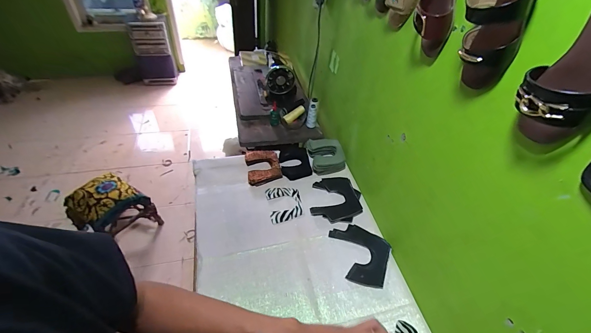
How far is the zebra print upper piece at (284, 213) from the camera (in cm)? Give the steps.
Opposite edges: (277, 187), (284, 222)
Physical span ~ 12.8 cm
Span in pixels = sqrt((284 - 277)**2 + (222 - 187)**2) = 36 px
Focal length ~ 280 px
Distance = focal length * physical span / span in pixels = 280 * 12.8 / 36 = 99.6 cm
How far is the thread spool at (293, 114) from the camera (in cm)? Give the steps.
Opposite edges: (284, 121), (304, 108)
Physical span ~ 11.2 cm
Span in pixels = sqrt((304 - 284)**2 + (121 - 108)**2) = 24 px
Distance = focal length * physical span / span in pixels = 280 * 11.2 / 24 = 130.7 cm
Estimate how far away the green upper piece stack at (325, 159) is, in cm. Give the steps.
Opposite edges: (308, 155), (344, 155)
Physical span ~ 14.8 cm
Span in pixels = 344 - 308 = 36 px
Distance = focal length * physical span / span in pixels = 280 * 14.8 / 36 = 115.1 cm
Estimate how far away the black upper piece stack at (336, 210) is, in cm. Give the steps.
Opposite edges: (310, 208), (362, 208)
Physical span ~ 19.1 cm
Span in pixels = 362 - 310 = 52 px
Distance = focal length * physical span / span in pixels = 280 * 19.1 / 52 = 102.8 cm
